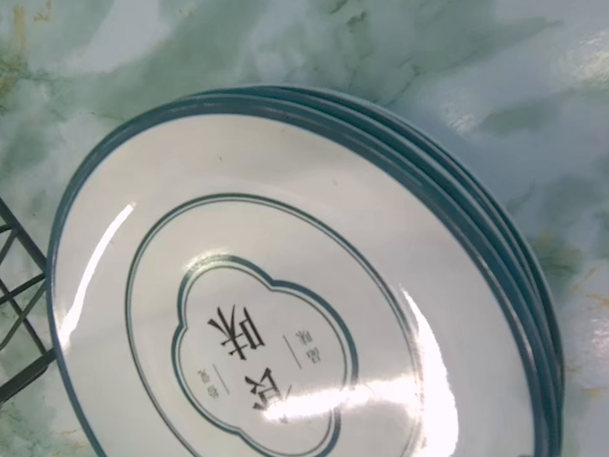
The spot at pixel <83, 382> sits 0.180 m from the camera.
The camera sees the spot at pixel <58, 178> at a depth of 0.211 m.
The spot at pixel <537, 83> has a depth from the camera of 0.125 m.
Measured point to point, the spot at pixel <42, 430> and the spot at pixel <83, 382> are 0.147 m apart.
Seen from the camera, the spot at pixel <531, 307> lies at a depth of 0.106 m.
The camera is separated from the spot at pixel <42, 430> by 0.283 m.
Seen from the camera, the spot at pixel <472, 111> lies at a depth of 0.133 m.
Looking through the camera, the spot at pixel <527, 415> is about 0.110 m away.
